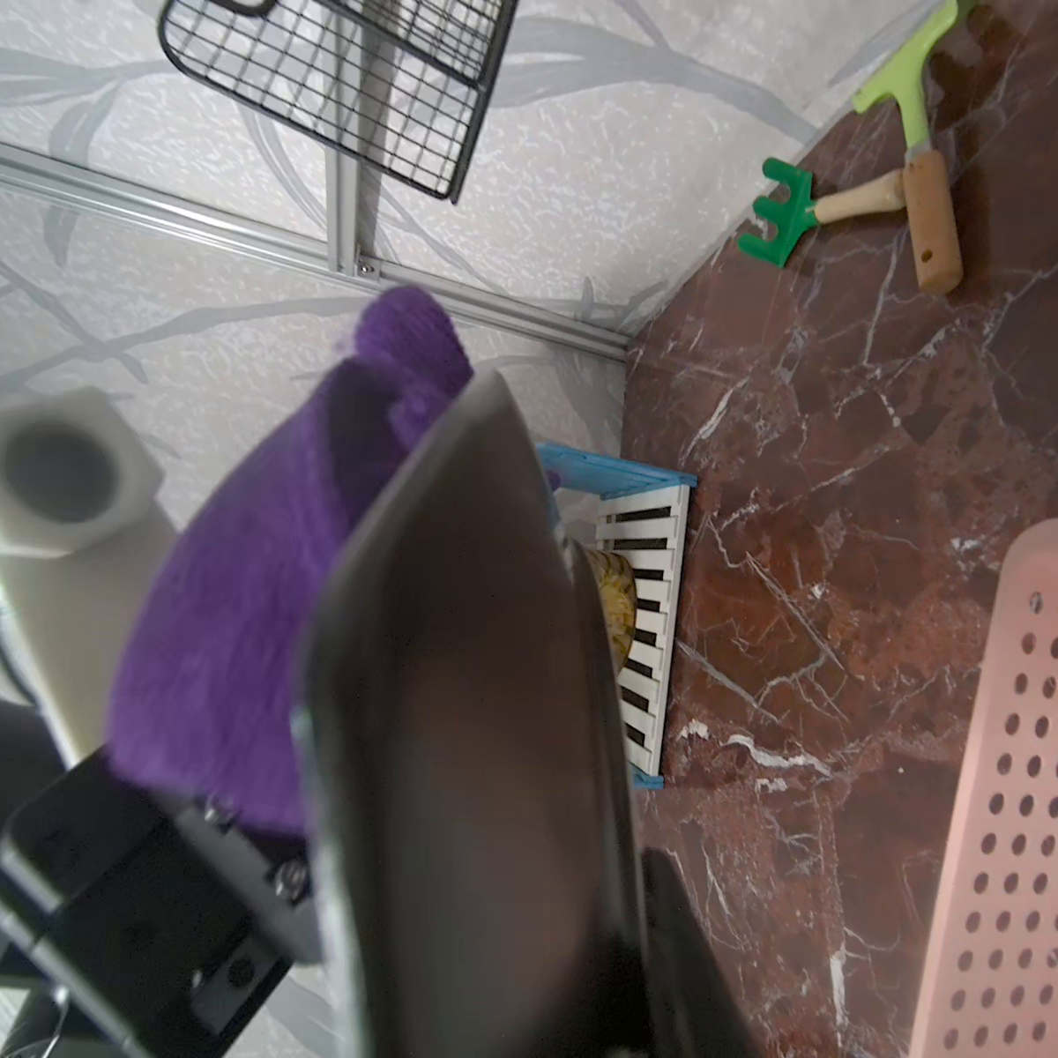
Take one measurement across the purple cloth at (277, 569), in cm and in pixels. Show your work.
Actual size ~ 7.6 cm
Opposite edges: (194, 794), (377, 299)
Size in pixels = sqrt((377 - 194)**2 + (794 - 299)**2) = 528 px
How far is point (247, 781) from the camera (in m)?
0.073
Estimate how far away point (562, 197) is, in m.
0.644
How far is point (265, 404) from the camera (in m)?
0.727
